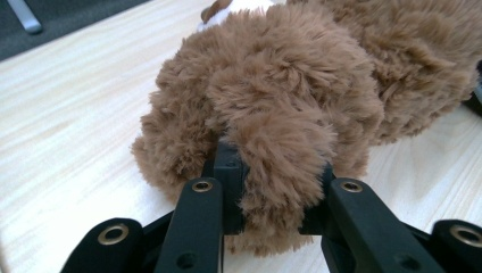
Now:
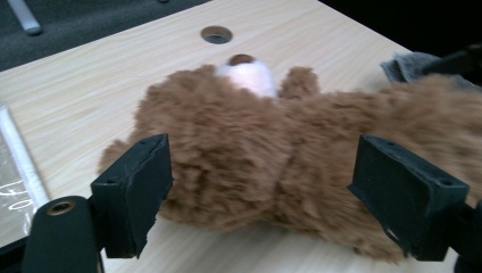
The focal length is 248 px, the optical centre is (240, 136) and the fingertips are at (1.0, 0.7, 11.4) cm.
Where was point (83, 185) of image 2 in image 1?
[49, 234]
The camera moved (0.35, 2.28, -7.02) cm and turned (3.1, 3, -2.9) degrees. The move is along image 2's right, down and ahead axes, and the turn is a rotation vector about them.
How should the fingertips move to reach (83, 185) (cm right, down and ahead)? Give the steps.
Match in image 1: (49, 234)
Lens distortion: small
Corrected for the turn = (49, 234) rotated by (-3.1, -3, 2.9) degrees = (17, 244)
Disparity in x = 17 − 83 = -66 px
Pixels from centre = 17 − 240 = -223 px
Depth = (focal length × move right − pixels from centre × move ahead) ÷ disparity = (248 × 0.35 − (-223) × (-7.02)) ÷ (-66) = (86.8 − 1565.46) ÷ (-66) = -1478.66 ÷ (-66) = 22.4 cm
Right of the camera ≈ -14.4 cm
Down from the camera ≈ 4.5 cm
From the fingertips = (right, down, depth) − fingertips = (-14.4, 4.5, 22.4) − (1.0, 0.7, 11.4) = (-15.4, 3.8, 11.0) cm
Between the fingers? no
